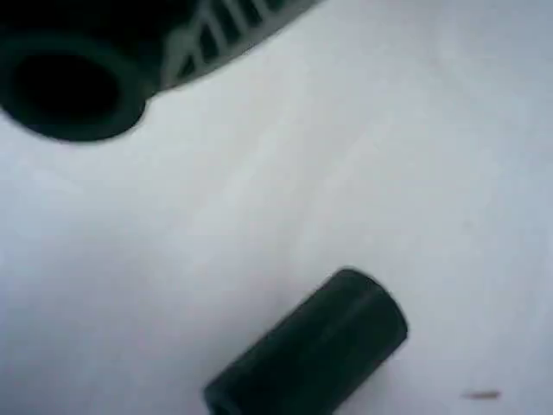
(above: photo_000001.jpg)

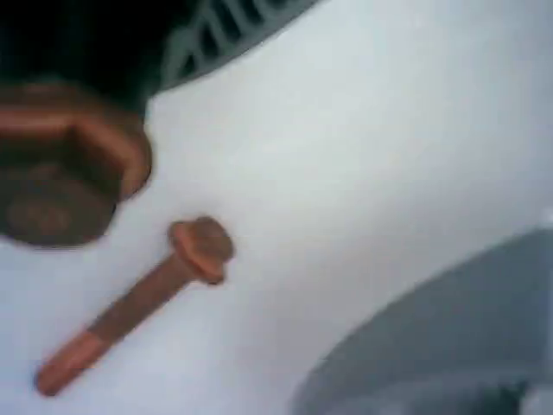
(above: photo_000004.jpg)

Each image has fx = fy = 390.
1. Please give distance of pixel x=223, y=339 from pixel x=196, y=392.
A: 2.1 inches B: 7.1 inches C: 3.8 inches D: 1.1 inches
D: 1.1 inches
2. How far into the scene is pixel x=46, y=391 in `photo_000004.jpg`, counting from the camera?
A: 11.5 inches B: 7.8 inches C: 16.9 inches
B: 7.8 inches
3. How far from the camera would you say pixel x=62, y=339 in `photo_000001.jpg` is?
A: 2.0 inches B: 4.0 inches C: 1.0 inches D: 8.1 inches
D: 8.1 inches
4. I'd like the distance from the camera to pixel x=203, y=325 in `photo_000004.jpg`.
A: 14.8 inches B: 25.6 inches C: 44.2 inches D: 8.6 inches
D: 8.6 inches
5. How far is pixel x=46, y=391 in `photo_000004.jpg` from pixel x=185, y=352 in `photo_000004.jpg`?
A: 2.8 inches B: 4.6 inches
A: 2.8 inches
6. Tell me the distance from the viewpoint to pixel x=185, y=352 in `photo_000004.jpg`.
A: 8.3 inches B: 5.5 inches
A: 8.3 inches
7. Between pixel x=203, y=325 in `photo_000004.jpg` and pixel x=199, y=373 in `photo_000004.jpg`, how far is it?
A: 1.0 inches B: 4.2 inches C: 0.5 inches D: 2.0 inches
A: 1.0 inches
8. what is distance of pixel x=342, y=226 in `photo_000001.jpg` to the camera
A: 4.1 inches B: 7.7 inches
B: 7.7 inches
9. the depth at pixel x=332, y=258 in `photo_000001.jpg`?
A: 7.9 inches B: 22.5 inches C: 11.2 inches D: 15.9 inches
A: 7.9 inches
